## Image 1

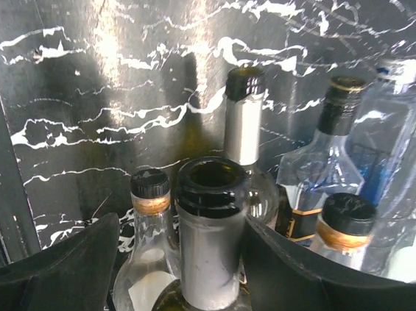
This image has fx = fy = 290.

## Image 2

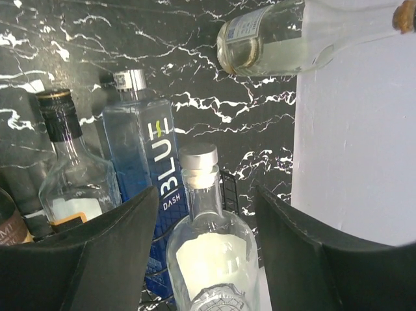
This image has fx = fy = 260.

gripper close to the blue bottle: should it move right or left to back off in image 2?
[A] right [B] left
A
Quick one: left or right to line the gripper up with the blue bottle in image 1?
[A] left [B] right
B
